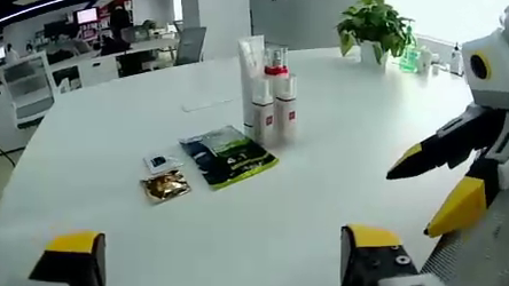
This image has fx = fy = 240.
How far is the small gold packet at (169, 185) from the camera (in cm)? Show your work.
True span ≈ 6.0 cm
Edge pixels: (145, 193), (185, 180)
Span in pixels = √((185 − 145)² + (193 − 180)²) = 42 px
Distance = focal length × true span ÷ span in pixels = 240 × 6.0 ÷ 42 = 34.3 cm
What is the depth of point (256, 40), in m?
0.377
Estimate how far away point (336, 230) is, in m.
0.233
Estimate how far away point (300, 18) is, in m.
2.921
